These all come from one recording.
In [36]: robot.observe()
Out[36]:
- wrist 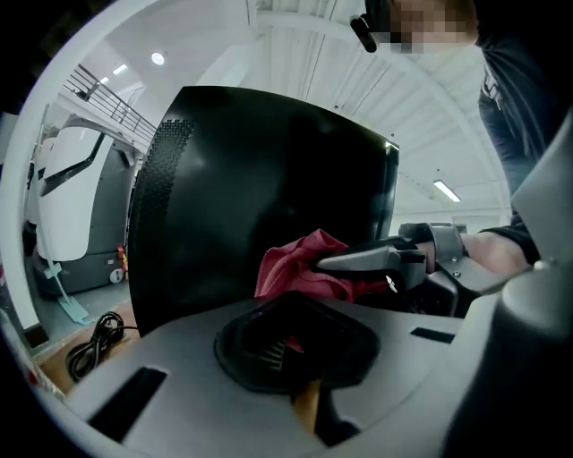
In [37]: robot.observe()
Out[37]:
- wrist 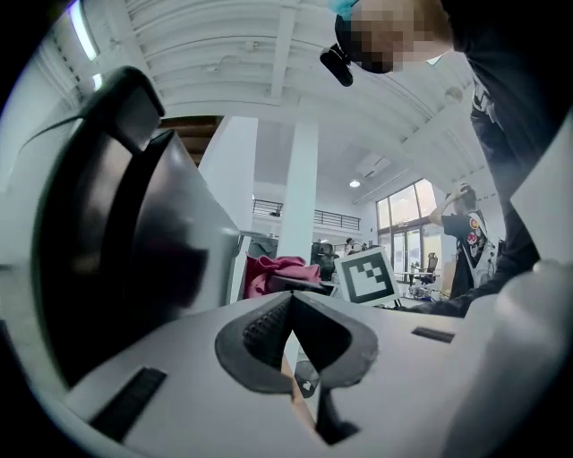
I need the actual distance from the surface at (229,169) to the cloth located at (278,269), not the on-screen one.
1.94 m.
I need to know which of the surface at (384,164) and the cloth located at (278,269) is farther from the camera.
The surface at (384,164).
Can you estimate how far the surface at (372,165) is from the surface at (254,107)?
5.35 m.
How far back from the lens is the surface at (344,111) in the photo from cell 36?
1.61 m.
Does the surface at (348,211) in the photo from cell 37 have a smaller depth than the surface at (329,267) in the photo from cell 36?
No.
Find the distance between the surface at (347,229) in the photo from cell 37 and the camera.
6.60 m.
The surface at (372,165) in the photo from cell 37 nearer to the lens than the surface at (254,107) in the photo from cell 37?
No.
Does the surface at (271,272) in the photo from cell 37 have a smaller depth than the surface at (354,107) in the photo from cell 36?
Yes.
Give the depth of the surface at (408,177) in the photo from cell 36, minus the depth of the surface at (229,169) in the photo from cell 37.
0.86 m.
